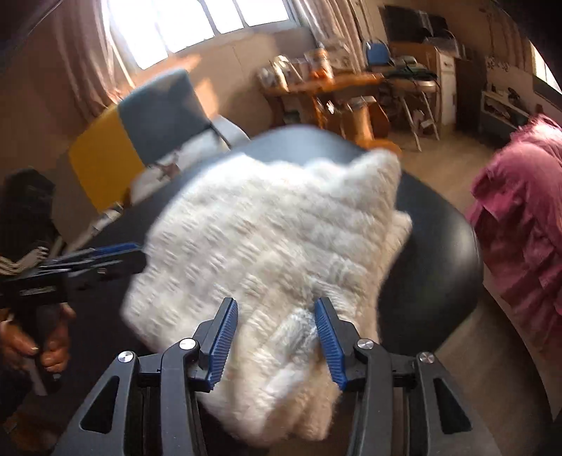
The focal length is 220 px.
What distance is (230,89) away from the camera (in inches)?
40.82

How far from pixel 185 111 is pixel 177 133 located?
11.9 centimetres

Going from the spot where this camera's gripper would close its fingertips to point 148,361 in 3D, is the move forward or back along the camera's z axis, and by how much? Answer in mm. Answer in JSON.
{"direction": "back", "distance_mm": 61}

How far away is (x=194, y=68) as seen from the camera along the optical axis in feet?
2.882

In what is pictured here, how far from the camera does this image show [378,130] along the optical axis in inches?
39.39

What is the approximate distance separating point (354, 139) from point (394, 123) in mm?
704

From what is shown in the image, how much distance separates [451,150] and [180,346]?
175.4cm

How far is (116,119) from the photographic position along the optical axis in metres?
0.708

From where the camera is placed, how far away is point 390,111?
114.1cm

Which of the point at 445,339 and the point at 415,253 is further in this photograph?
the point at 415,253

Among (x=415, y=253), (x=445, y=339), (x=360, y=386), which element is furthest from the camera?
(x=415, y=253)

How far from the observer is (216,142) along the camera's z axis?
31.26 inches

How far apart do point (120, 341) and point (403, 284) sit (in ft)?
1.168

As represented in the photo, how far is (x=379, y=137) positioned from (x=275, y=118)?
656mm

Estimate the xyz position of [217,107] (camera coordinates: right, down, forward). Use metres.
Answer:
(-0.357, -0.840, 1.085)

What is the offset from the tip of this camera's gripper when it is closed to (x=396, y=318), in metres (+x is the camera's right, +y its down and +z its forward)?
(0.102, 0.026, 0.031)

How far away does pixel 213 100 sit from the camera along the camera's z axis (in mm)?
1048

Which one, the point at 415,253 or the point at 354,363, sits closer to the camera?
the point at 354,363

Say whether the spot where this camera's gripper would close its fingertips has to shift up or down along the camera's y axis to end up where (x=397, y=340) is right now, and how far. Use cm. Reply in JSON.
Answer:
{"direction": "down", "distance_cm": 4.2}

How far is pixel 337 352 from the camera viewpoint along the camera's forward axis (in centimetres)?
7.9

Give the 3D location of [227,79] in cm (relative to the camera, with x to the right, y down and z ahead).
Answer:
(-29.6, -99.6, 99.3)

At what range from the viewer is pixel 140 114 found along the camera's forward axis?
29.43 inches

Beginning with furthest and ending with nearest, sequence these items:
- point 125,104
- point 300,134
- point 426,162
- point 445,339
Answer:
1. point 426,162
2. point 125,104
3. point 300,134
4. point 445,339

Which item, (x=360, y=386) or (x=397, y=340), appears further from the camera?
(x=397, y=340)

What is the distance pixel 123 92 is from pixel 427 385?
1.457 metres

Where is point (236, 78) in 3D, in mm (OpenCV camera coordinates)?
(-241, -1015, 1003)

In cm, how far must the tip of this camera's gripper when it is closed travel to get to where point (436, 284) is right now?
15.4
